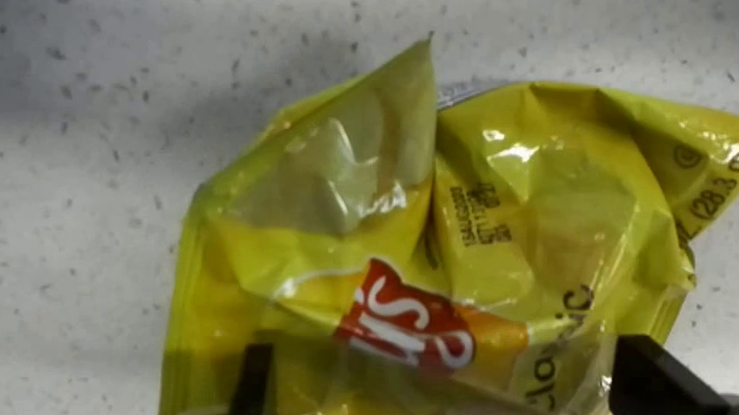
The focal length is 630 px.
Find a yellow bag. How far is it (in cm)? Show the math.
Pixel: (441, 246)
Edges: (182, 234), (688, 251)
Apparent span = sqrt((688 - 182)**2 + (251 - 234)**2) = 506 px
Actual span ~ 11.5 cm
Distance = focal length * actual span / apparent span = 630 * 11.5 / 506 = 14.3 cm
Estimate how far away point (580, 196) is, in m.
0.141
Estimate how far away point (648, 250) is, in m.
0.143
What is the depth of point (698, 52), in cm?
15.7
